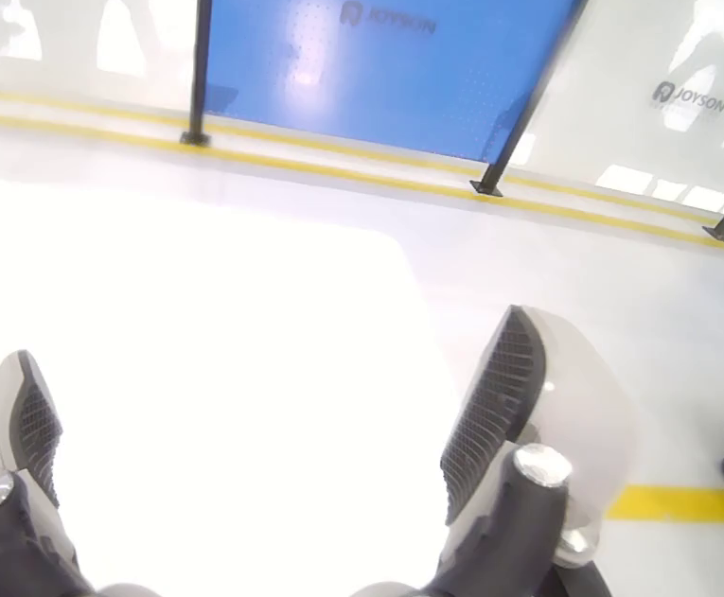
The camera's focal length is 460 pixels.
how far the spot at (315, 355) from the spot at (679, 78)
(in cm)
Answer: 260.0 centimeters or so.
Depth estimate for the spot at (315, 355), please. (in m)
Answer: About 0.391 meters.
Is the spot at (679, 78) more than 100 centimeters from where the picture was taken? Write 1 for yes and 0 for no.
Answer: 1
